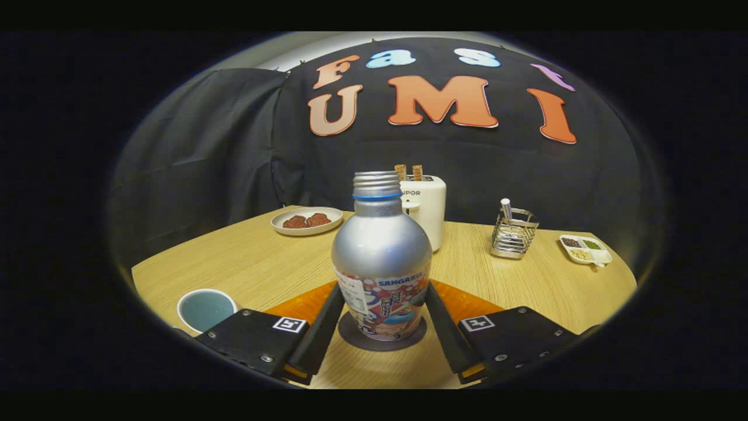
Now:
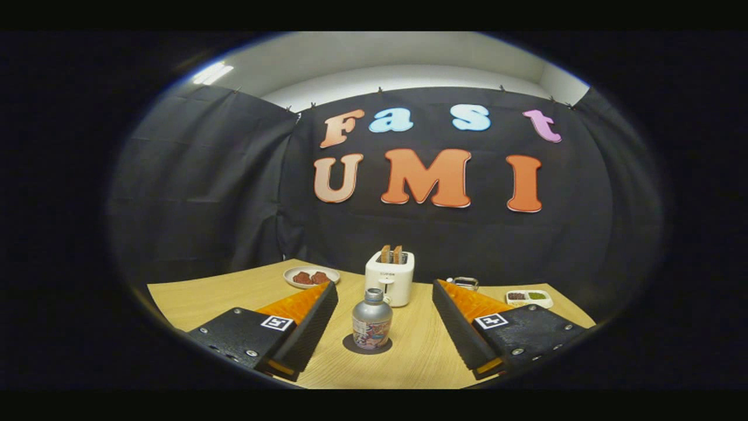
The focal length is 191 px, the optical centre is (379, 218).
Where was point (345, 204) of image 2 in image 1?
[346, 134]
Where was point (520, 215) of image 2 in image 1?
[556, 144]
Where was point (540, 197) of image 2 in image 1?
[572, 130]
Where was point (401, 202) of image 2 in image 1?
[413, 123]
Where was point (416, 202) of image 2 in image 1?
[433, 122]
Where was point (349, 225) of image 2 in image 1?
[355, 155]
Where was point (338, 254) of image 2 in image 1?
[344, 193]
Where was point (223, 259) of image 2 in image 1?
[218, 222]
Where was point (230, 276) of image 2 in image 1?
[221, 231]
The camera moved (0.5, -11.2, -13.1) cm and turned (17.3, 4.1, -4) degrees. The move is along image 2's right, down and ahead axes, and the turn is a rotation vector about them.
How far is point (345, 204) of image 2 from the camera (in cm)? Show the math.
Same point in image 1: (346, 134)
Lens distortion: too large to triangulate
Depth ≈ 94.9 cm
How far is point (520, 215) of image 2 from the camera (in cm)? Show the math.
Same point in image 1: (556, 144)
Lens distortion: too large to triangulate
Depth ≈ 64.5 cm
